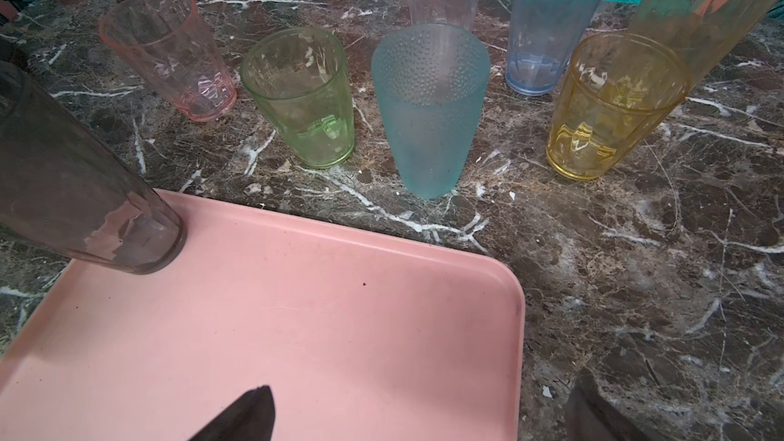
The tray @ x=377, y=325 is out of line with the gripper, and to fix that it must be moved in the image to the right.
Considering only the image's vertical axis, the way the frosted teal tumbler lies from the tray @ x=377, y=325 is up.
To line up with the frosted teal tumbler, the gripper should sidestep right.
